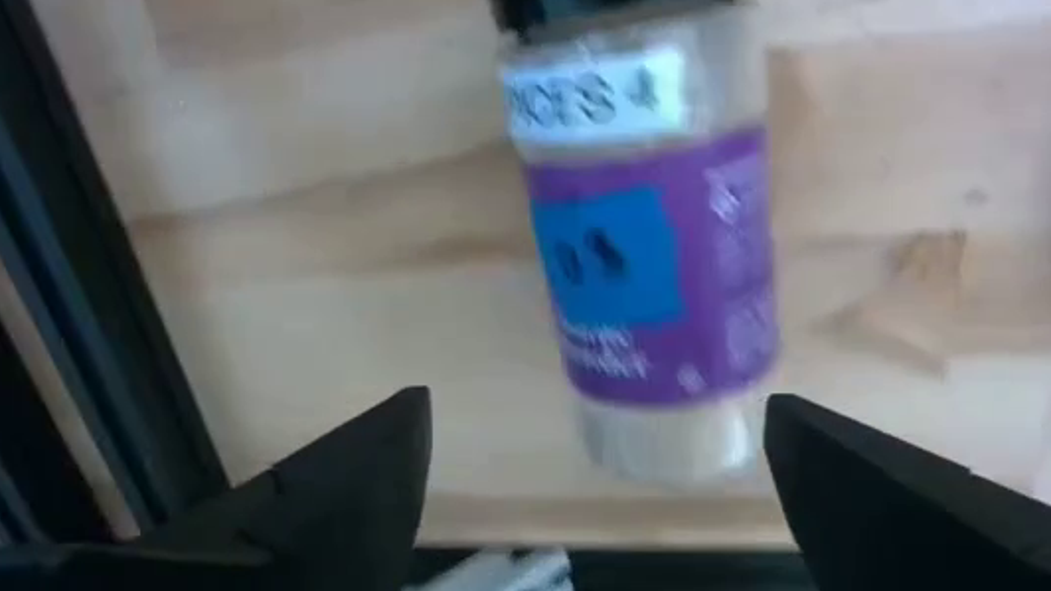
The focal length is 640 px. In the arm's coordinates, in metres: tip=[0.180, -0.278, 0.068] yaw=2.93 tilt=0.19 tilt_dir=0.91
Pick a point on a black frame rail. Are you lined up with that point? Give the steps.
Black frame rail: pixel (97, 338)
Where the gripper would land: (601, 371)
Error right in the image ≈ -0.134 m
Error up in the image ≈ -0.022 m (measured in the arm's xy plane; from this camera angle, the point appears above the landing spot)
Image right, in the arm's axes = (cos(yaw), sin(yaw)) = (cos(2.93), sin(2.93)) = (-0.978, 0.210)
Image up, in the arm's axes = (-sin(yaw), cos(yaw)) = (-0.210, -0.978)
Move = error right × image right + error up × image up = -0.134 × (-0.978, 0.210) + (-0.022) × (-0.210, -0.978) = (0.136, -0.007) m
Goal = tip + move = (0.180, -0.278) + (0.136, -0.007) = (0.316, -0.285) m
Length of the move = √(0.136² + (-0.007)²) = 0.136 m
Lined up (within 0.02 m)? 0.136 ≥ 0.02, so no
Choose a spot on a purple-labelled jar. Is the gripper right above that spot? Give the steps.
Purple-labelled jar: pixel (645, 269)
Where the gripper would land: (601, 371)
Error right in the image ≈ 0.007 m
Error up in the image ≈ 0.022 m
Image right, in the arm's axes = (cos(yaw), sin(yaw)) = (cos(2.93), sin(2.93)) = (-0.978, 0.210)
Image up, in the arm's axes = (-sin(yaw), cos(yaw)) = (-0.210, -0.978)
Move = error right × image right + error up × image up = 0.007 × (-0.978, 0.210) + 0.022 × (-0.210, -0.978) = (-0.011, -0.020) m
Goal = tip + move = (0.180, -0.278) + (-0.011, -0.020) = (0.169, -0.298) m
Length of the move = √((-0.011)² + (-0.020)²) = 0.023 m
Lined up (within 0.02 m)? 0.023 ≥ 0.02, so no
